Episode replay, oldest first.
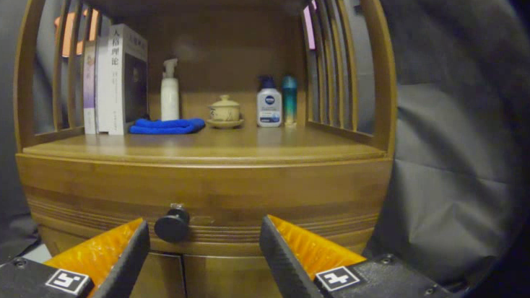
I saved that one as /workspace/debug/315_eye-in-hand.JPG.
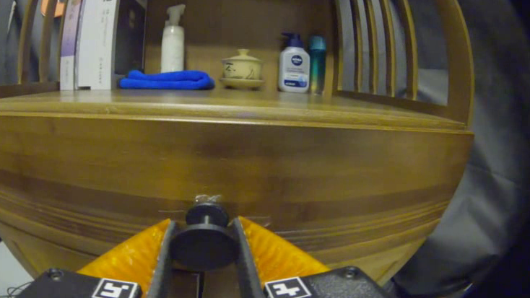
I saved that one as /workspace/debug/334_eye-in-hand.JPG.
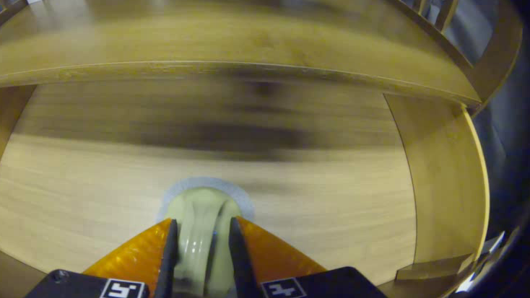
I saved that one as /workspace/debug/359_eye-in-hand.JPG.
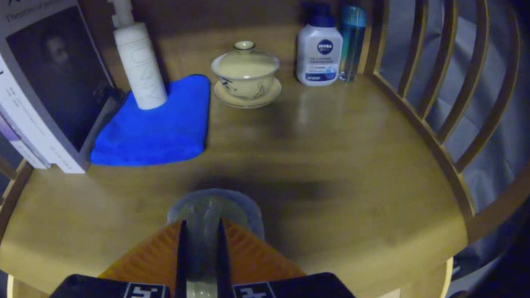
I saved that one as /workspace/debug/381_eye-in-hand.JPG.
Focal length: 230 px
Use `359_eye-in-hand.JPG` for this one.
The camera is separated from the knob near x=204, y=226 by 12.7 centimeters.
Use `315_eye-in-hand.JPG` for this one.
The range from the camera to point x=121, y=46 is 35.4 centimeters.
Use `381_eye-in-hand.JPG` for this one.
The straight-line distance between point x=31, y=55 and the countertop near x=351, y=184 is 33.7 centimeters.
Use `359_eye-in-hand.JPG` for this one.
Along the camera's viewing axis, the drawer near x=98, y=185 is 16.1 centimeters out.
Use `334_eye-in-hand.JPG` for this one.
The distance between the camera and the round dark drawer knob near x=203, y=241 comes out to 10.7 centimeters.
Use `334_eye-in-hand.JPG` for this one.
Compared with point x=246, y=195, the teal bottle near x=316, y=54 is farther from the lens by 31.0 centimeters.
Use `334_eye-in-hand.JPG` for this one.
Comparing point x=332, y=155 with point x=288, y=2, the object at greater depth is point x=288, y=2.
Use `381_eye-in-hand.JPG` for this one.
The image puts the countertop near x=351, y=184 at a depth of 21.7 centimeters.
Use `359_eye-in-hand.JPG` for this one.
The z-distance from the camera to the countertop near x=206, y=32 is 10.8 centimeters.
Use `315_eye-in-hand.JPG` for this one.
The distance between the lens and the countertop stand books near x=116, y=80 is 37.2 centimeters.
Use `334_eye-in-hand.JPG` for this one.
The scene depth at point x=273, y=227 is 15.5 centimeters.
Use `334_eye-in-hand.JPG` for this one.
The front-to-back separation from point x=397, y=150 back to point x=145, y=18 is 20.1 centimeters.
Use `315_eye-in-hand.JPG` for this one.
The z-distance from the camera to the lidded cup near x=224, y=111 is 50.7 centimeters.
